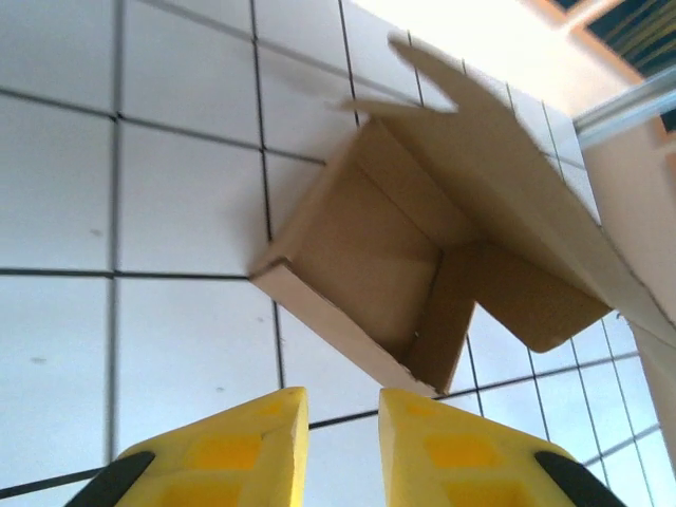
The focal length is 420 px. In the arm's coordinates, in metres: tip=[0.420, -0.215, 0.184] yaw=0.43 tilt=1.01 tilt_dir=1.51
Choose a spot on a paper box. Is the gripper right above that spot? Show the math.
Paper box: pixel (371, 254)
Spot straight below the gripper: (147, 416)
Offset right in the image ~ 0.155 m
Offset up in the image ~ 0.129 m
Image right, in the arm's axes = (cos(yaw), sin(yaw)) = (cos(0.43), sin(0.43)) = (0.909, 0.417)
Image up, in the arm's axes = (-sin(yaw), cos(yaw)) = (-0.417, 0.909)
Move = offset right * image right + offset up * image up = 0.155 * (0.909, 0.417) + 0.129 * (-0.417, 0.909) = (0.087, 0.182) m
Target = tip + move = (0.420, -0.215) + (0.087, 0.182) = (0.507, -0.033) m
Length of the move = sqrt(0.087**2 + 0.182**2) = 0.202 m
Lined up (within 0.02 m)? 0.202 >= 0.02, so no
